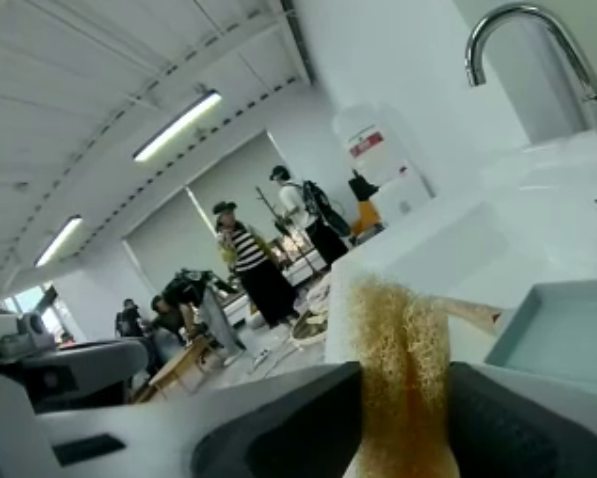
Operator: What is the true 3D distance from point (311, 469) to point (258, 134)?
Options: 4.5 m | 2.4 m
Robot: 4.5 m
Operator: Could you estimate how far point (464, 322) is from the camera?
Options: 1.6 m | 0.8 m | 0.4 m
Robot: 0.4 m
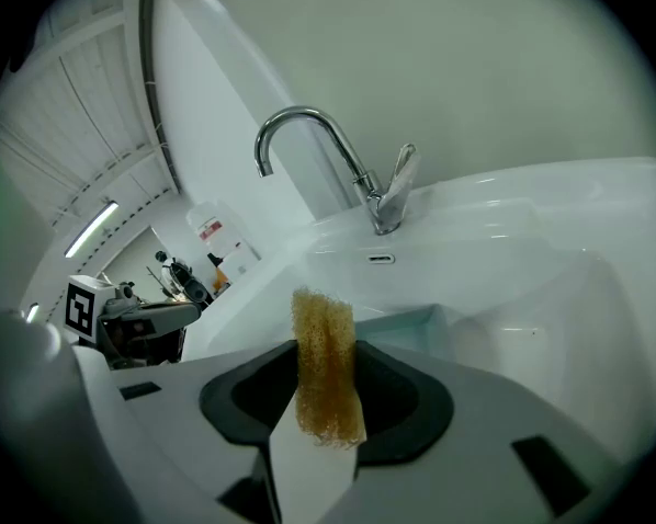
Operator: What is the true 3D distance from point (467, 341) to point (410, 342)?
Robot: 0.1 m
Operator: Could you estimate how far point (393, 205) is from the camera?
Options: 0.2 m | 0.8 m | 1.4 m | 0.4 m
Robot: 0.2 m
